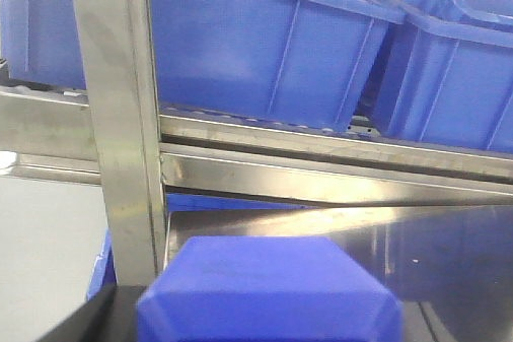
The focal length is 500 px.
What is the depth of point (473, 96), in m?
0.630
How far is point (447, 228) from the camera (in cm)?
58.5
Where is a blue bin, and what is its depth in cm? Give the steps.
Pixel: (464, 85)
Edges: (478, 148), (494, 29)
Size in the image = sqrt((494 - 478)**2 + (148 - 29)**2) = 120 px
True size ~ 14.9 cm
Depth = focal length * true size / size in the image = 500 * 14.9 / 120 = 62.1 cm
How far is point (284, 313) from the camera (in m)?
0.075
